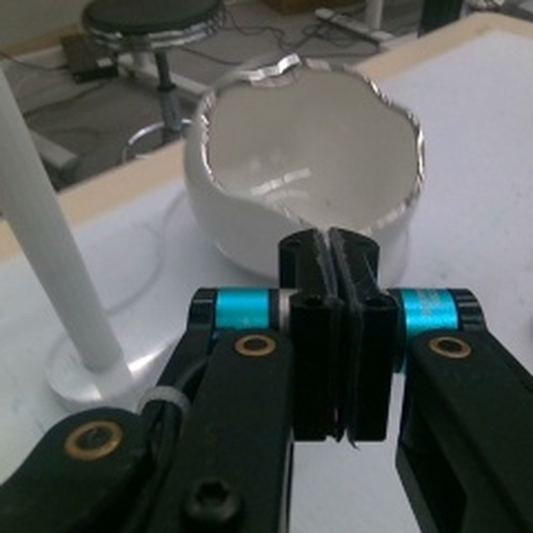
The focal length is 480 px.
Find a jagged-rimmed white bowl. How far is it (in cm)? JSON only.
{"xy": [307, 156], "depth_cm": 32.1}
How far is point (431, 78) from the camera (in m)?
0.513
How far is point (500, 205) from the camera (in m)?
0.362
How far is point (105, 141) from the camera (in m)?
1.631
